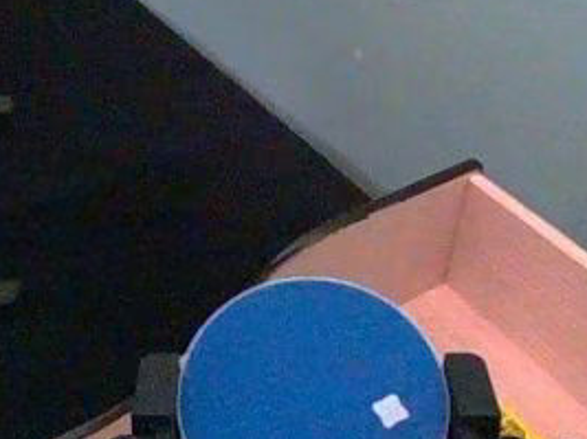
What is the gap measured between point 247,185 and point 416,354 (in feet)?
1.211

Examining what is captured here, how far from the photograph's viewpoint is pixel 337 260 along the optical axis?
0.294 m

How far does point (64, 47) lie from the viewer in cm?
62.4

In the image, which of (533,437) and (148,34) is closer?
(533,437)

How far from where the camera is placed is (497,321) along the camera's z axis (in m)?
0.329

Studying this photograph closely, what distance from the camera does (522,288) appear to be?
0.311 meters

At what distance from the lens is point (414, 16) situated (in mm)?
438

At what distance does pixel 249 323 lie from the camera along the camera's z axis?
0.162 meters

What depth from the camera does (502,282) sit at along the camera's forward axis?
1.047 ft

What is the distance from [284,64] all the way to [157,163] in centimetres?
10.5

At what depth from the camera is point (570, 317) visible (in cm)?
29.6

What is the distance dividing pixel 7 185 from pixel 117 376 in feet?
0.515

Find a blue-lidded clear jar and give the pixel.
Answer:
(311, 407)

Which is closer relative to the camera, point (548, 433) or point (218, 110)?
point (548, 433)

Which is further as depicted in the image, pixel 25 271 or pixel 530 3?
pixel 25 271

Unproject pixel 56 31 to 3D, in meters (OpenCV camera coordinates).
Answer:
(-0.180, -0.142, 0.639)

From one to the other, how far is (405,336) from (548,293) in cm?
15.6

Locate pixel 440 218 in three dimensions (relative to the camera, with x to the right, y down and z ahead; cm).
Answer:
(5.3, -0.1, 31.8)
